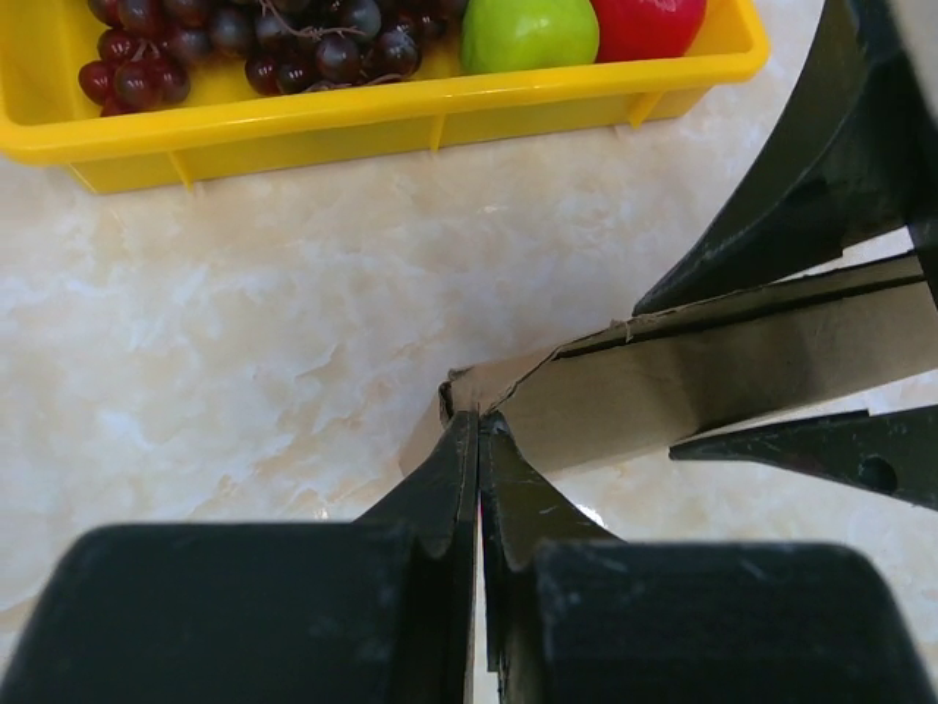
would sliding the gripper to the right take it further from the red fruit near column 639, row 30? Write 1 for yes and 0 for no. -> 0
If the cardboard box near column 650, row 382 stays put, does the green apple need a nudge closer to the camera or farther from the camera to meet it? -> Closer.
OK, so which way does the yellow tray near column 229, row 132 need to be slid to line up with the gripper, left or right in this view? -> Right.
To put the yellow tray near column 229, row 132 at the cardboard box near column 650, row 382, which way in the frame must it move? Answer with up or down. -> Down.
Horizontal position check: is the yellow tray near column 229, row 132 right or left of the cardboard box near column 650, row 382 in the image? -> Left.
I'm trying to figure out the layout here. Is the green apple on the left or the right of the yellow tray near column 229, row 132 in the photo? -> Right.
